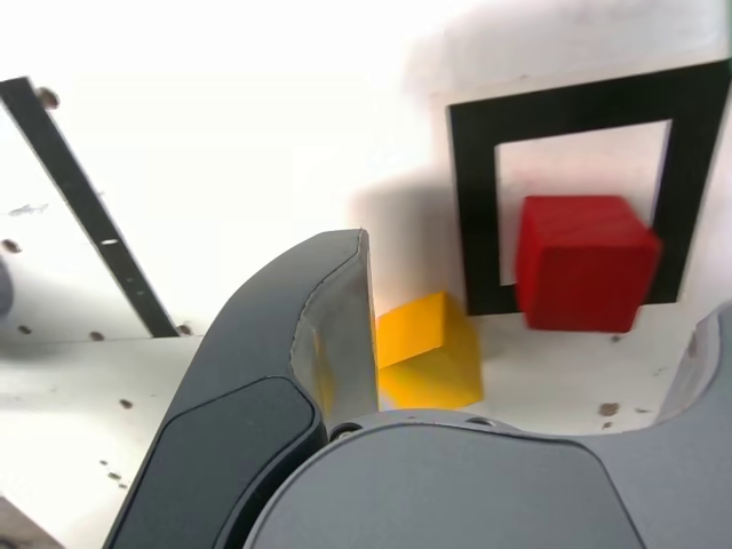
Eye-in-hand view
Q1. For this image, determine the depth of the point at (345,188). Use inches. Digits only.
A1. 7.8

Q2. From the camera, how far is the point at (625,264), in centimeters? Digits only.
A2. 15.6

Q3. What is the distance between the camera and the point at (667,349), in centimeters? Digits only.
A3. 22.5

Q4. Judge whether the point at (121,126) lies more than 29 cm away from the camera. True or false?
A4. False

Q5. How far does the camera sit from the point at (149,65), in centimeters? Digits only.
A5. 17.8

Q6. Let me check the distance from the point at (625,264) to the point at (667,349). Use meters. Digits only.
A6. 0.102

